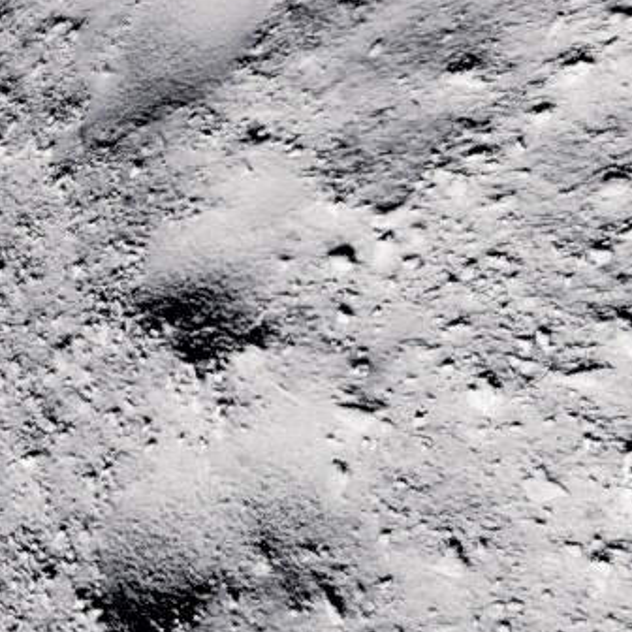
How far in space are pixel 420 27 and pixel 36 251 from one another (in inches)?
76.3

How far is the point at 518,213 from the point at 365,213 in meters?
0.47

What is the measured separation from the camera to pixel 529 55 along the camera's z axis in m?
2.05

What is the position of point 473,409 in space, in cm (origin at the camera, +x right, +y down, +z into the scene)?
(43, 27, 175)

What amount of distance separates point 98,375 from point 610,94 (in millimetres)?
1969

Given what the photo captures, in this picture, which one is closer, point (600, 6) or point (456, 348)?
point (456, 348)

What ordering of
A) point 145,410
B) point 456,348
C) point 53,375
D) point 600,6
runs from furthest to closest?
point 53,375 > point 145,410 > point 600,6 > point 456,348

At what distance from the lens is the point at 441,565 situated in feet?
5.35

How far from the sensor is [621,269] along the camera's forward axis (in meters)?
1.72

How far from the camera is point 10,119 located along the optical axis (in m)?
3.40

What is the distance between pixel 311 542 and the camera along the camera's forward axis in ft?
5.90

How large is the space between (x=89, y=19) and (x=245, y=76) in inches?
52.7

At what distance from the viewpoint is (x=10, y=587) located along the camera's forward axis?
224 centimetres

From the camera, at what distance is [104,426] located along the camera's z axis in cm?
231

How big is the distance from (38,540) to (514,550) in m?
1.81

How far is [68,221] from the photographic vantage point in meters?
2.84

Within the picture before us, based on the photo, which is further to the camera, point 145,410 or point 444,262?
point 145,410

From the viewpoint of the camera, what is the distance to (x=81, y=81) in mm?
3172

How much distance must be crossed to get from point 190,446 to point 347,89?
1405 mm

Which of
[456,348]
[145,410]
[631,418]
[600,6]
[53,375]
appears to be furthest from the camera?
[53,375]

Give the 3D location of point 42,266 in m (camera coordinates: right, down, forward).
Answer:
(-1.34, -0.24, 2.82)

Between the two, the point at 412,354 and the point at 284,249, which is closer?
the point at 412,354

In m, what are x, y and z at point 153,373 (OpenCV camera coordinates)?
(-0.65, 0.23, 2.28)
